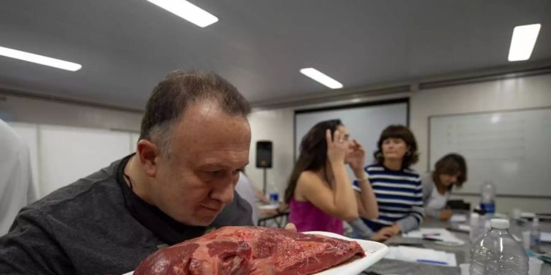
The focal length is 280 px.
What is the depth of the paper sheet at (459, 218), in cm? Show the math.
Edge pixels: (450, 218), (467, 218)
Actual size ≈ 17.5 cm
Size in the image = 467 − 450 = 17 px
Depth = focal length × actual size ÷ size in the image = 280 × 17.5 ÷ 17 = 288.2 cm
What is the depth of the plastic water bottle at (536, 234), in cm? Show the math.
Edge pixels: (535, 216), (535, 251)
Actual size ≈ 22.4 cm
Size in the image = 251 − 216 = 35 px
Depth = focal length × actual size ÷ size in the image = 280 × 22.4 ÷ 35 = 179.2 cm
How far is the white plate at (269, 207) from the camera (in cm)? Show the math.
Edge pixels: (258, 207), (278, 206)
Actual size ≈ 34.6 cm
Size in the image = √((278 − 258)² + (207 − 206)²) = 20 px
Depth = focal length × actual size ÷ size in the image = 280 × 34.6 ÷ 20 = 484.4 cm
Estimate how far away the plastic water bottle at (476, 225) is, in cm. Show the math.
Edge pixels: (476, 213), (474, 241)
Actual size ≈ 19.4 cm
Size in the image = √((476 − 474)² + (241 − 213)²) = 28 px
Depth = focal length × actual size ÷ size in the image = 280 × 19.4 ÷ 28 = 194.0 cm
